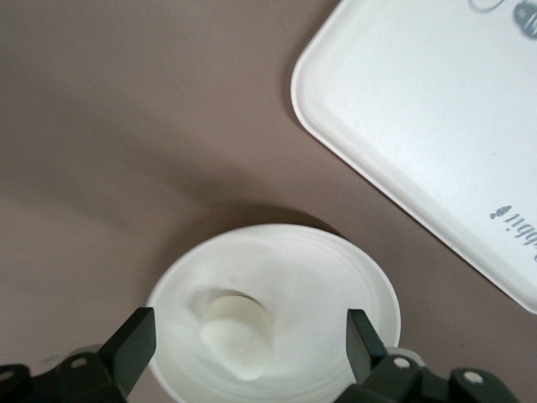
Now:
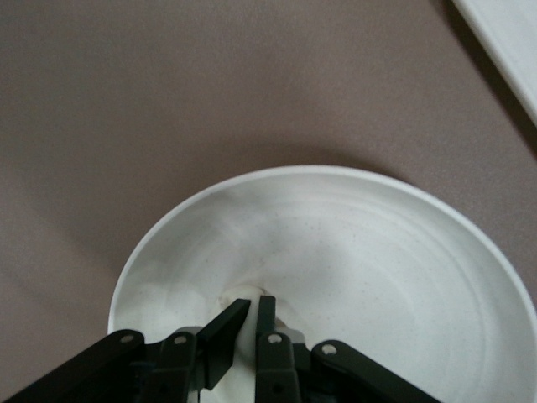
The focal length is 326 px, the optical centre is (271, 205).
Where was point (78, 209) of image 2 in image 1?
[112, 292]
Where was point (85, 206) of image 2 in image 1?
[116, 289]
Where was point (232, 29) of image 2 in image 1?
[181, 165]
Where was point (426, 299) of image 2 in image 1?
[340, 285]
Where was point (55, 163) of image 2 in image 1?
[88, 269]
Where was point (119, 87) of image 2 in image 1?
[118, 214]
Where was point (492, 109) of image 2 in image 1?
[346, 173]
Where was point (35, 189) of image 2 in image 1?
[78, 288]
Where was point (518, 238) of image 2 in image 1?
[382, 236]
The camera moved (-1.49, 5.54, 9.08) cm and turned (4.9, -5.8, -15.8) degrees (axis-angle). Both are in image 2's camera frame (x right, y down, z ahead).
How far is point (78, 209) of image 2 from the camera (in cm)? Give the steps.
Match in image 1: (112, 292)
Lens distortion: small
Corrected for the turn = (112, 292) rotated by (-4.9, 5.8, 15.8) degrees = (127, 276)
Disparity in y = 276 - 209 = 67 px
Pixels from centre = 276 - 205 = 71 px
Depth = (focal length * move down - pixels from centre * move ahead) / disparity = (326 * 5.54 - 71 * 9.08) / 67 = (1806.04 - 644.68) / 67 = 1161.36 / 67 = 17.3 cm
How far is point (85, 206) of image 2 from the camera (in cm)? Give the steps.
Match in image 1: (116, 289)
Lens distortion: small
Corrected for the turn = (116, 289) rotated by (-4.9, 5.8, 15.8) degrees = (132, 274)
Disparity in y = 274 - 206 = 68 px
Pixels from centre = 274 - 205 = 69 px
Depth = (focal length * move down - pixels from centre * move ahead) / disparity = (326 * 5.54 - 69 * 9.08) / 68 = (1806.04 - 626.52) / 68 = 1179.52 / 68 = 17.3 cm
